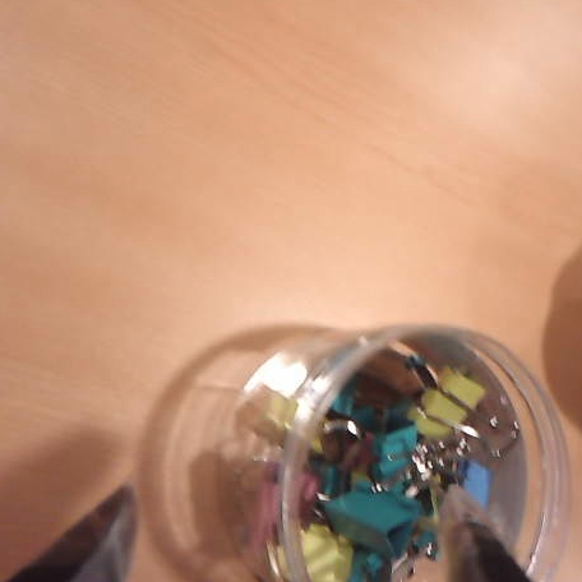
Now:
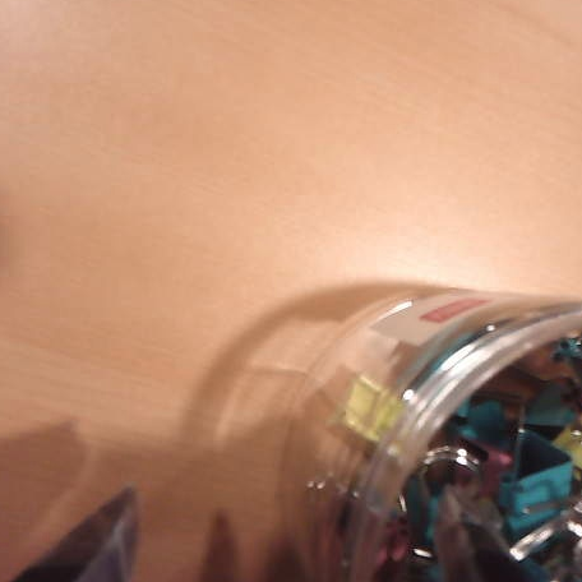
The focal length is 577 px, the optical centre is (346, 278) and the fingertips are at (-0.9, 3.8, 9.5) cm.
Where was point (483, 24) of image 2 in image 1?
[358, 159]
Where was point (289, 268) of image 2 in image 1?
[226, 313]
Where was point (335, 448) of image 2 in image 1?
[259, 442]
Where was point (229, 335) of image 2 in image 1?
[182, 361]
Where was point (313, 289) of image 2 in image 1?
[244, 328]
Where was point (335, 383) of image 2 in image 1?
[257, 396]
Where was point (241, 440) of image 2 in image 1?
[190, 442]
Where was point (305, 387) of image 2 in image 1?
[237, 399]
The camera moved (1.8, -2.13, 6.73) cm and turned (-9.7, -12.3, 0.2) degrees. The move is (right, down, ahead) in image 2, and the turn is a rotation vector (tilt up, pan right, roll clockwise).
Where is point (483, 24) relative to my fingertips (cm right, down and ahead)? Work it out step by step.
Match in image 1: (358, 159)
Lens distortion: small, but there's too little parallax to triangulate reliably
Estimated depth ≈ 17.5 cm
Right of the camera = (x − centre x) × depth / focal length = (483 − 346) × 17.5 / 577 = 4.2 cm
Down from the camera = (y − centre y) × depth / focal length = (24 − 278) × 17.5 / 577 = -7.7 cm
From the fingertips = (right, down, depth) − fingertips = (4.2, -7.7, 17.5) − (-0.9, 3.8, 9.5) = (5.1, -11.5, 8.0) cm
Is that point where the fingertips would close? no
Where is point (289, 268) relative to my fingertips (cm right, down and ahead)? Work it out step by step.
Match in image 1: (226, 313)
Lens distortion: small
Corrected for the turn = (226, 313) rotated by (9.7, 12.3, -0.2) degrees = (352, 215)
Shift in x = 352 − 289 = 63 px
Pixels from centre = 352 − 346 = 6 px
Depth = (focal length × move right − pixels from centre × move ahead) / shift = (577 × 1.8 − 6 × 6.73) / 63 = (1038.6 − 40.38) / 63 = 998.22 / 63 = 15.8 cm
Right of the camera = (x − centre x) × depth / focal length = (289 − 346) × 15.8 / 577 = -1.6 cm
Down from the camera = (y − centre y) × depth / focal length = (268 − 278) × 15.8 / 577 = -0.3 cm
From the fingertips = (right, down, depth) − fingertips = (-1.6, -0.3, 15.8) − (-0.9, 3.8, 9.5) = (-0.7, -4.1, 6.3) cm
Is that point where the fingertips would close? no
